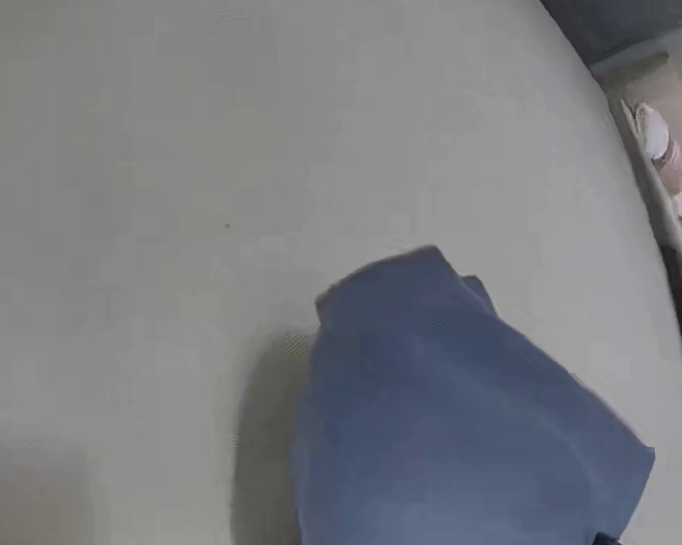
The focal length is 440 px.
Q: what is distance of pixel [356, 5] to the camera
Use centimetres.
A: 22.6 cm
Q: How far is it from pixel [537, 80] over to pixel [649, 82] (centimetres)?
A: 259.6 cm
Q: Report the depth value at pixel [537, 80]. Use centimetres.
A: 45.4 cm
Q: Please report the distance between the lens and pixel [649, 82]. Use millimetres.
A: 2182 mm
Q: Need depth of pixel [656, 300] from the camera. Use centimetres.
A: 55.3 cm
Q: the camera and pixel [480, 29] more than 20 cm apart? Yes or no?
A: yes
